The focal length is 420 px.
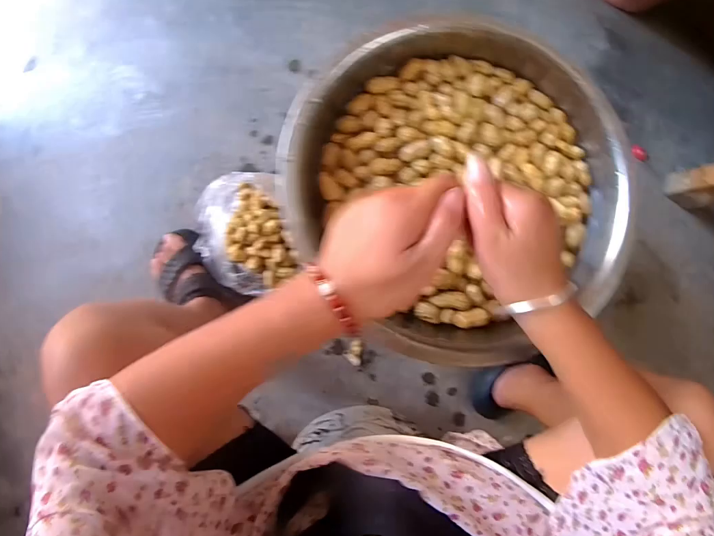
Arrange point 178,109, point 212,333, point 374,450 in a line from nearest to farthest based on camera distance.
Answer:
point 212,333 → point 374,450 → point 178,109

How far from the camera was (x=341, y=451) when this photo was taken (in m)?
0.348

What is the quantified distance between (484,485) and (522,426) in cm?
44.6

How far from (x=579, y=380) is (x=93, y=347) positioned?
0.361 meters

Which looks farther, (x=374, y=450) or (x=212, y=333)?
(x=374, y=450)

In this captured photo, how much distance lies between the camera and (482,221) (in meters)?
0.263

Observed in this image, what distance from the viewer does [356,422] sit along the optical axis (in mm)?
670

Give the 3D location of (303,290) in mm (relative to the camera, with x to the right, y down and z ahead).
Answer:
(-34, 14, 269)

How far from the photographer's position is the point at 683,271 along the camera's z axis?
2.373 ft

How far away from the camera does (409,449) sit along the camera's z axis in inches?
14.50

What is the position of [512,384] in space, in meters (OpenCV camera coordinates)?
(0.268, 0.198, 0.671)

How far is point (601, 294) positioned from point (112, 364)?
0.441 metres

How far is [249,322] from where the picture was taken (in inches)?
10.35

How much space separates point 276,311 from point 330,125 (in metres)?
0.220

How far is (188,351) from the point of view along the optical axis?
25.4 centimetres

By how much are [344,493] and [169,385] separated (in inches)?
8.01

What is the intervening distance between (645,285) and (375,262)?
2.566 ft

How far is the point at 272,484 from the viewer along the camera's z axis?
34.4 centimetres

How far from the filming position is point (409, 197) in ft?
0.851

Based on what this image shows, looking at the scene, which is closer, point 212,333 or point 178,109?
point 212,333

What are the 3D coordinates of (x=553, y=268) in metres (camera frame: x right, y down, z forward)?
(0.132, -0.002, 0.265)

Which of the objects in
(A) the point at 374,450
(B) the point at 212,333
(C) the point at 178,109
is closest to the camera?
(B) the point at 212,333
